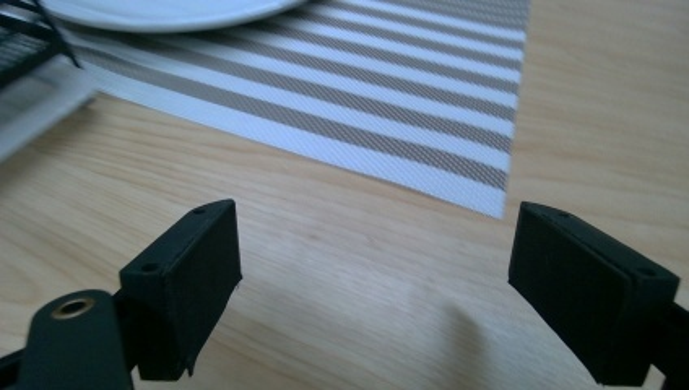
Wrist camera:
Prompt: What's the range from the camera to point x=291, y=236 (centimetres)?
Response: 13.0 centimetres

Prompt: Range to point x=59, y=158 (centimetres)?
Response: 14.7 centimetres

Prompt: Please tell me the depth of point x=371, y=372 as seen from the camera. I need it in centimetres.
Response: 10.3 centimetres

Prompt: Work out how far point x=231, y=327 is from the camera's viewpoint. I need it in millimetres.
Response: 109 millimetres

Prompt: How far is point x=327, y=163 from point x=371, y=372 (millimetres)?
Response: 83 millimetres

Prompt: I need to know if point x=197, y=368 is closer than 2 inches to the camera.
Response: Nope

